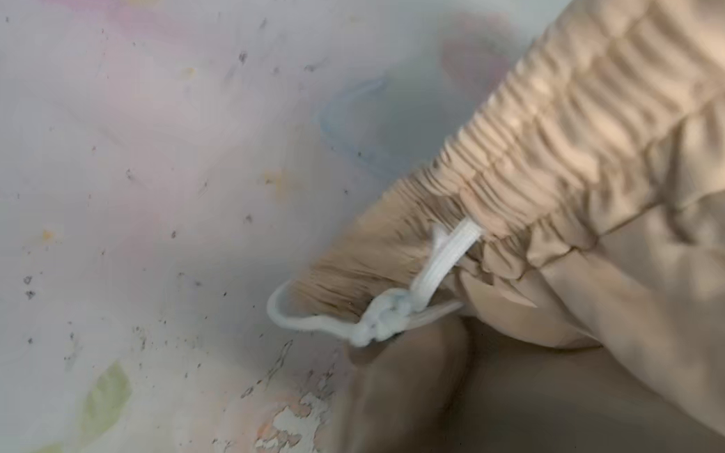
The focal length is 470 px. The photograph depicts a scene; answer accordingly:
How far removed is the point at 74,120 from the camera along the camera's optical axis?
0.911 ft

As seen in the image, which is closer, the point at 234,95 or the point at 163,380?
the point at 163,380

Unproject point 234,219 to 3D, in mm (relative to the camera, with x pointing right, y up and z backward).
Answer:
(-68, 3, -282)

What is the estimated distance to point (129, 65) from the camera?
299 millimetres

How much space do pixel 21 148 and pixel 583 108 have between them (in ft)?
0.894

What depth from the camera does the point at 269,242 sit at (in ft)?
0.930

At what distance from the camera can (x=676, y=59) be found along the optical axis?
74 millimetres

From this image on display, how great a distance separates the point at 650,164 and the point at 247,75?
10.92 inches

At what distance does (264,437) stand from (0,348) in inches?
4.61

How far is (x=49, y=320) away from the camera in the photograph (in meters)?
0.241

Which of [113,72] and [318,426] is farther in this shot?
[113,72]

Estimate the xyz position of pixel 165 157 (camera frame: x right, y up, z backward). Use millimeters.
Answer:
(-104, 34, -284)

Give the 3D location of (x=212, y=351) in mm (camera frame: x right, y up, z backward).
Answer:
(-73, -60, -254)

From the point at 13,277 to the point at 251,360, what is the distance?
109mm

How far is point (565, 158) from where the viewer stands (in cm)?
9.5

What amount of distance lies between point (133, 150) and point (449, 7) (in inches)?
10.91

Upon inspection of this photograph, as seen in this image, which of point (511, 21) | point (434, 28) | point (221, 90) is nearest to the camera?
point (221, 90)

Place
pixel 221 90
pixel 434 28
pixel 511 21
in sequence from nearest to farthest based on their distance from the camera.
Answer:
1. pixel 221 90
2. pixel 434 28
3. pixel 511 21

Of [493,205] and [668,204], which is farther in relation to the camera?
[493,205]

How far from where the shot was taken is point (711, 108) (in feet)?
0.248

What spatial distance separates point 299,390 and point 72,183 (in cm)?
14.9

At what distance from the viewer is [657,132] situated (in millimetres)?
83

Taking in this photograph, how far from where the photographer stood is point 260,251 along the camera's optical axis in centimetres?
28.0
